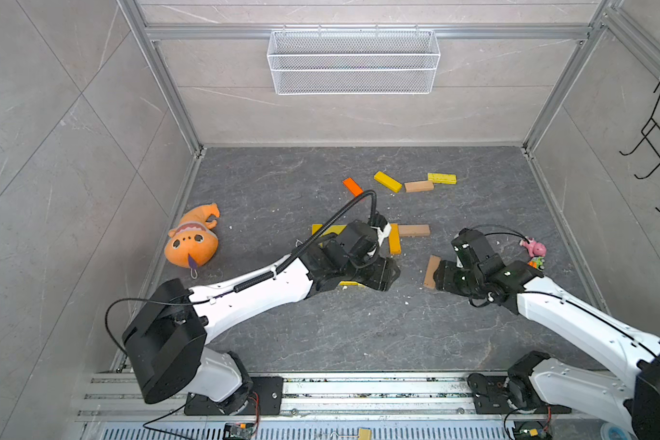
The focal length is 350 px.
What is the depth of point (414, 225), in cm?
103.0
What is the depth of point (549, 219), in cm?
105.9
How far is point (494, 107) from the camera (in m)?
1.153
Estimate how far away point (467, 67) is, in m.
1.036
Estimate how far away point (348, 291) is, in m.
0.903
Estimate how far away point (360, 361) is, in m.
0.801
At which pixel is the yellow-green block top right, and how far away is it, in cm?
(435, 177), 112.8 cm
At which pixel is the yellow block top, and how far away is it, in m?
(388, 182), 1.120 m
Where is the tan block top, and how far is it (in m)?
(412, 186), 1.113 m
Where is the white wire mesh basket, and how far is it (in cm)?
(389, 69), 95.2 cm
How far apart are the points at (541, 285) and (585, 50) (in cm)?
73.6
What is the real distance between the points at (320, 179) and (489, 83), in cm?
61.0
